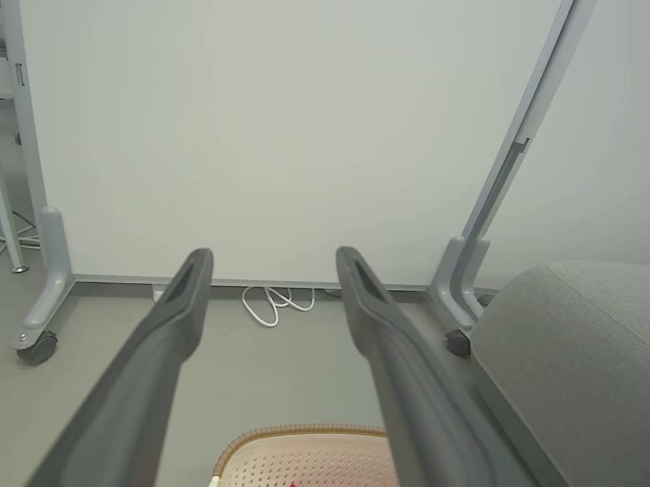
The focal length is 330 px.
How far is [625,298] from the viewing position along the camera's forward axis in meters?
0.526

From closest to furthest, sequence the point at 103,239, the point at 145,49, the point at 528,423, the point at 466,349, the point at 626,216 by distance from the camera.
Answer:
the point at 145,49 → the point at 528,423 → the point at 103,239 → the point at 466,349 → the point at 626,216

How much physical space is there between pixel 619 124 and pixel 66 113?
119.7cm

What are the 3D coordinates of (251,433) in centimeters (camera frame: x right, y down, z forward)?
(-9.3, 24.2, 41.3)

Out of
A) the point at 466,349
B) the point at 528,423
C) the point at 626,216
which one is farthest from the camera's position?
the point at 626,216

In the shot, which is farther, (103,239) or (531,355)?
(103,239)

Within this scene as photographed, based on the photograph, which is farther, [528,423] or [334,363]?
[334,363]

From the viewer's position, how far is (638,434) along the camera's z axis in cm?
42.4

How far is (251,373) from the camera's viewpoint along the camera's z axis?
674 mm

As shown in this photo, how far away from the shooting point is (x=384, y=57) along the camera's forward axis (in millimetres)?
628

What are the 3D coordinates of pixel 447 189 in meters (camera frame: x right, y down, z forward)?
(0.288, -0.128, 0.818)

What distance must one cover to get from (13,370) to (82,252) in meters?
0.258

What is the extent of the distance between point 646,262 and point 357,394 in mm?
1063

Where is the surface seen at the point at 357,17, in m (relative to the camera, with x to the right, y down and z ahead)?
(0.058, -0.403, 0.581)

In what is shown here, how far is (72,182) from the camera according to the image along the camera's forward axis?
590 mm

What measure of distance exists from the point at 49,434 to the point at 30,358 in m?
0.162

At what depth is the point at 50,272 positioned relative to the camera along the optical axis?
64.6cm

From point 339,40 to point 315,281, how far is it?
1.783 feet

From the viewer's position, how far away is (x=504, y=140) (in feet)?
2.584

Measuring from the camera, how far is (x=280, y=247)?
0.786 m

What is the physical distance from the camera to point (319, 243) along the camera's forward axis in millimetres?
808

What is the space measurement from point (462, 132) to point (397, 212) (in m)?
0.221

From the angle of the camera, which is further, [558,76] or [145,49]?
[558,76]
